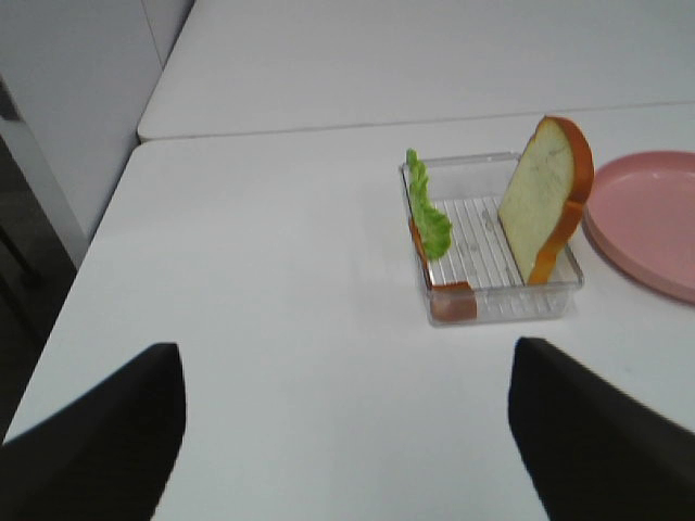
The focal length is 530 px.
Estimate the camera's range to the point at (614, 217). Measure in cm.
56.3 cm
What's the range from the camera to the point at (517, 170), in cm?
53.6 cm
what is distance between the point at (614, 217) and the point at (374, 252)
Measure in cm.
25.3 cm
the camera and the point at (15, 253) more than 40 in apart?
yes
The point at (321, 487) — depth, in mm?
385 mm
